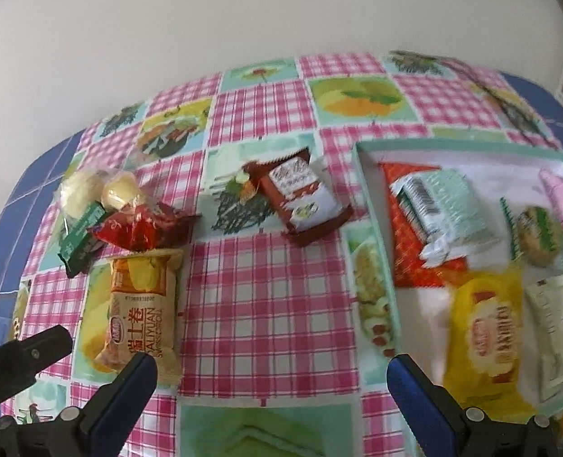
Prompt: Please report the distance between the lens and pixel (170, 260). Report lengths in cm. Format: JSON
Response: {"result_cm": 20}

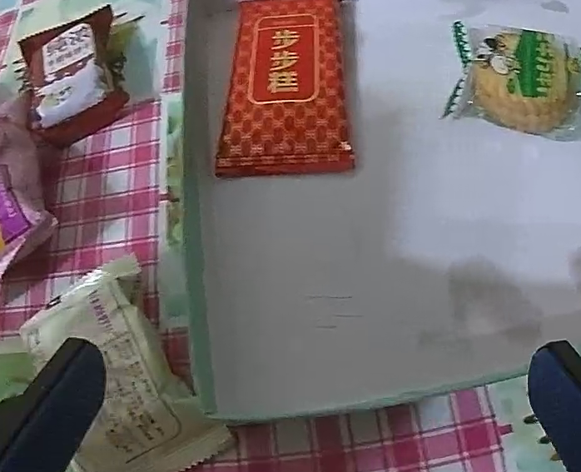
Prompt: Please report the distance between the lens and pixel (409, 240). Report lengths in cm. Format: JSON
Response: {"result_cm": 21}

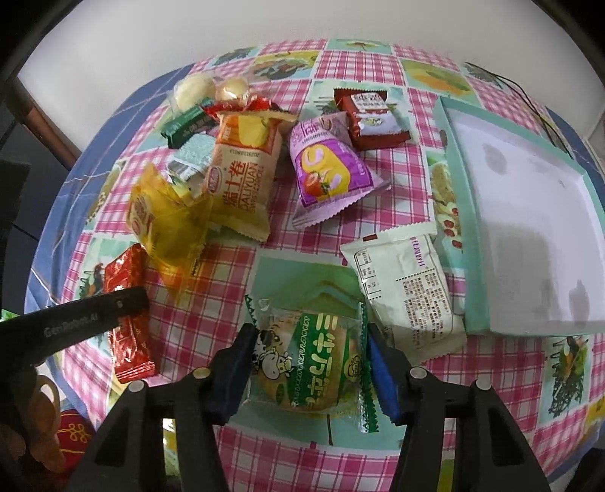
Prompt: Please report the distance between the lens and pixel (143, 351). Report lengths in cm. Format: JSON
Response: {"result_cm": 13}

